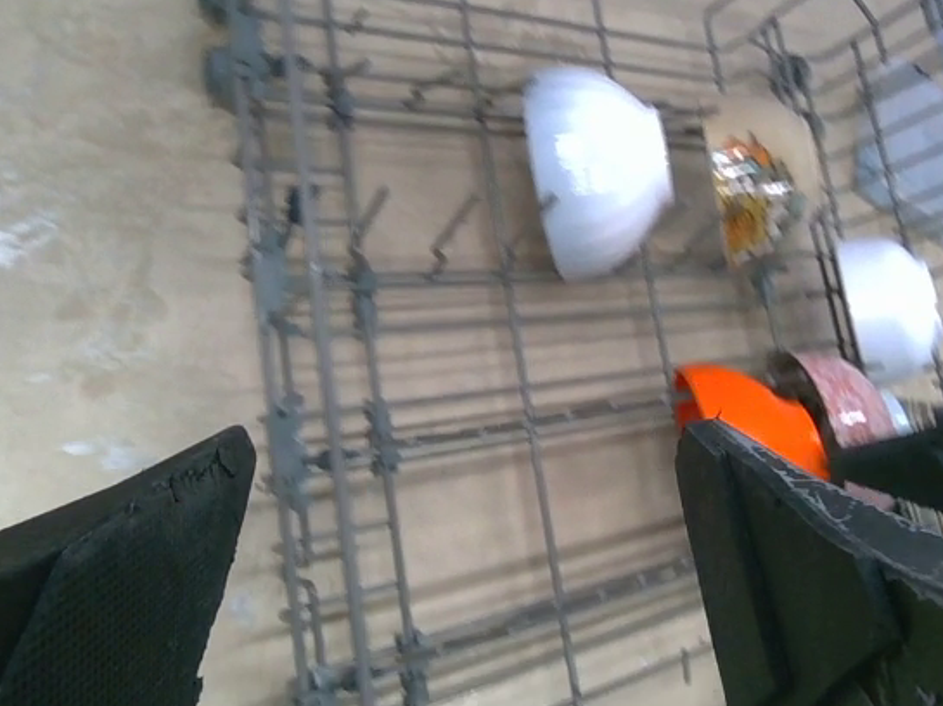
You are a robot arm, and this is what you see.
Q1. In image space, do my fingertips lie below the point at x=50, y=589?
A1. No.

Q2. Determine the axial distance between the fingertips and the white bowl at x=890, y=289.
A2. 255 millimeters.

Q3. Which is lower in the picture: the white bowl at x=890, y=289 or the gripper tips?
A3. The gripper tips.

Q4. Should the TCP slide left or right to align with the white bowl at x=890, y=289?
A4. Right.

